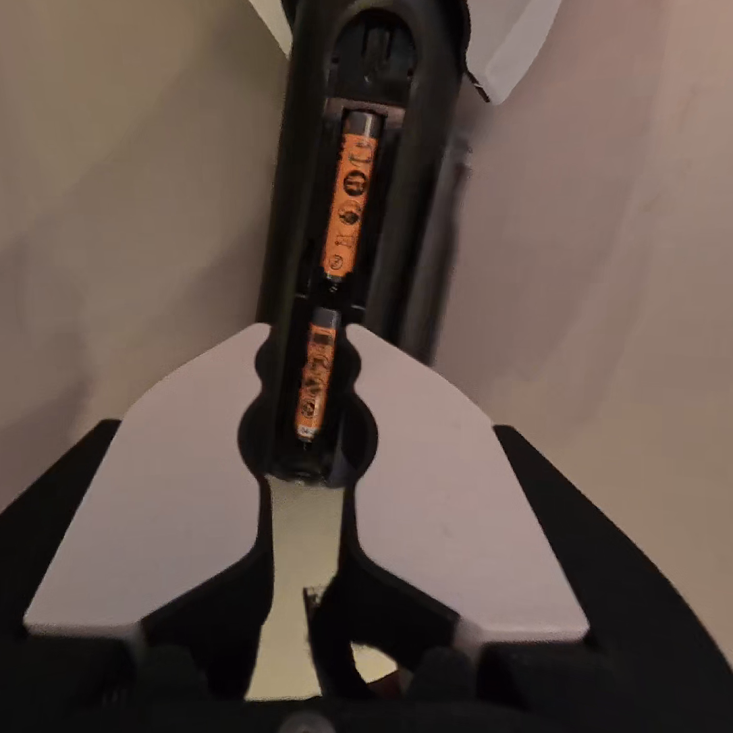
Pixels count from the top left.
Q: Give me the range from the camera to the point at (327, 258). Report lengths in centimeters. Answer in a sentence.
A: The range from the camera to the point at (327, 258) is 14.6 cm.
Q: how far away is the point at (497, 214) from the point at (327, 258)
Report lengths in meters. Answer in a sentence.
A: The 3D distance between the point at (327, 258) and the point at (497, 214) comes to 0.061 m.
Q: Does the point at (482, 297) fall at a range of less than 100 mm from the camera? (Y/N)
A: N.
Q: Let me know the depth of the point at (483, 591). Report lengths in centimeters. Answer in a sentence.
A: From where the picture was taken, the point at (483, 591) is about 6.9 cm away.
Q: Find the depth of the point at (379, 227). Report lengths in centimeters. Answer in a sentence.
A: From the viewpoint of this photo, the point at (379, 227) is 14.2 cm away.
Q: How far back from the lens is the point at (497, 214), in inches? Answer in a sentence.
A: Seen from the camera, the point at (497, 214) lies at a depth of 6.9 in.
